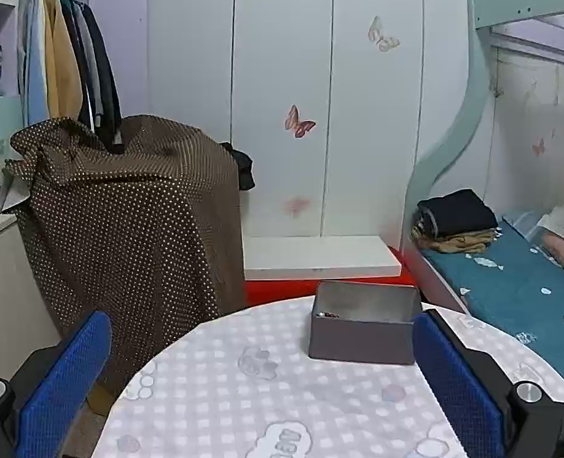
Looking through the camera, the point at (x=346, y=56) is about 4.5 feet away.
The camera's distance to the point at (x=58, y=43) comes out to 2.9 feet.
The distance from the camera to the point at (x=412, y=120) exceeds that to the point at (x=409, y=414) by 3.7 feet.
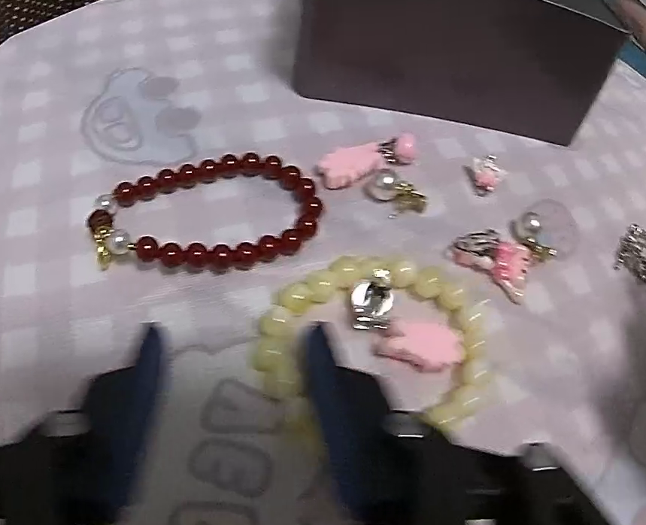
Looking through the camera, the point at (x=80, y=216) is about 0.5 feet away.
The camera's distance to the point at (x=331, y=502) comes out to 0.4 feet.
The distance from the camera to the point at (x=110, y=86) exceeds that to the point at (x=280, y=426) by 0.2 feet.
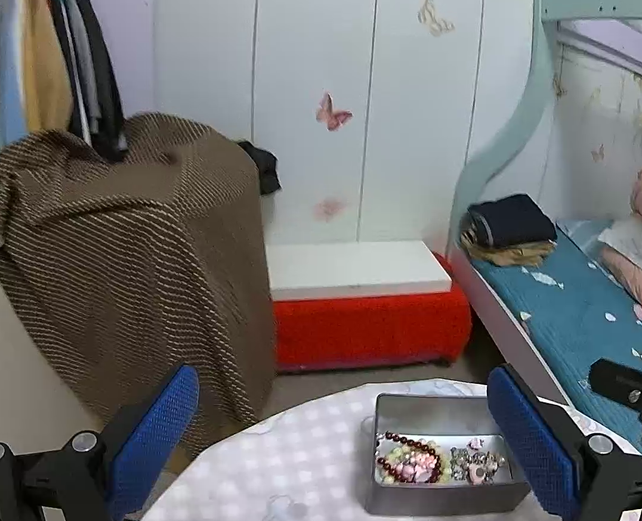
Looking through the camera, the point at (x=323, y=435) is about 1.1 feet away.
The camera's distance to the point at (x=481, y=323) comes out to 4.4 feet.
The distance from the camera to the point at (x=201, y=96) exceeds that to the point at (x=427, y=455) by 2.6 feet.
